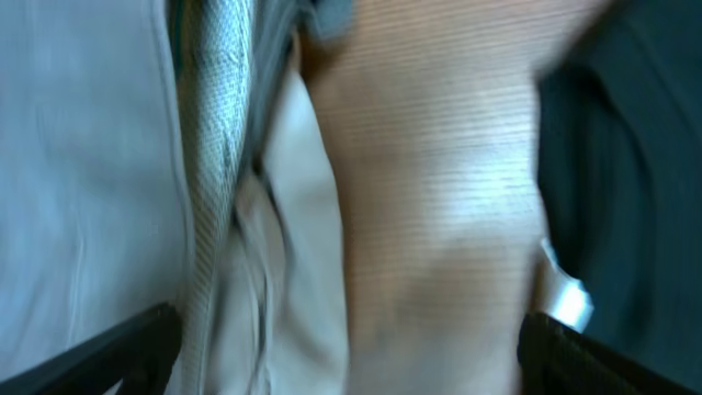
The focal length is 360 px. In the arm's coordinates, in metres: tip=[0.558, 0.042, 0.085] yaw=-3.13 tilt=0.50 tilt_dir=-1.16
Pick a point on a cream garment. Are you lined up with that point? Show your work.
Cream garment: pixel (279, 354)
Going straight down, the gripper lands at: (385, 265)
Offset right in the picture ≈ -0.044 m
Offset up in the picture ≈ -0.037 m
Picture right, in the arm's axes = (cos(yaw), sin(yaw)) = (cos(-3.13), sin(-3.13)) = (-1.000, -0.012)
Picture up, in the arm's axes = (-sin(yaw), cos(yaw)) = (0.012, -1.000)
Move = offset right × picture right + offset up × picture up = -0.044 × (-1.000, -0.012) + (-0.037) × (0.012, -1.000) = (0.044, 0.038) m
Goal = tip + move = (0.558, 0.042) + (0.044, 0.038) = (0.602, 0.080) m
Distance to move = √(0.044² + 0.038²) = 0.058 m
Lined up (within 0.02 m)? 0.058 ≥ 0.02, so no
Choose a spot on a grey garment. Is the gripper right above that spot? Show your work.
Grey garment: pixel (95, 221)
Going straight down, the gripper lands at: (385, 265)
Offset right in the picture ≈ -0.069 m
Offset up in the picture ≈ 0.027 m
Picture right, in the arm's axes = (cos(yaw), sin(yaw)) = (cos(-3.13), sin(-3.13)) = (-1.000, -0.012)
Picture up, in the arm's axes = (-sin(yaw), cos(yaw)) = (0.012, -1.000)
Move = offset right × picture right + offset up × picture up = -0.069 × (-1.000, -0.012) + 0.027 × (0.012, -1.000) = (0.069, -0.026) m
Goal = tip + move = (0.558, 0.042) + (0.069, -0.026) = (0.627, 0.016) m
Distance to move = √(0.069² + (-0.026)²) = 0.074 m
Lined up (within 0.02 m)? 0.074 ≥ 0.02, so no
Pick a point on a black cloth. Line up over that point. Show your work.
Black cloth: pixel (620, 140)
Going straight down, the gripper lands at: (385, 265)
Offset right in the picture ≈ 0.103 m
Offset up in the picture ≈ 0.061 m
Picture right, in the arm's axes = (cos(yaw), sin(yaw)) = (cos(-3.13), sin(-3.13)) = (-1.000, -0.012)
Picture up, in the arm's axes = (-sin(yaw), cos(yaw)) = (0.012, -1.000)
Move = offset right × picture right + offset up × picture up = 0.103 × (-1.000, -0.012) + 0.061 × (0.012, -1.000) = (-0.102, -0.062) m
Goal = tip + move = (0.558, 0.042) + (-0.102, -0.062) = (0.456, -0.020) m
Distance to move = √((-0.102)² + (-0.062)²) = 0.119 m
Lined up already (within 0.02 m)? 0.119 ≥ 0.02, so no
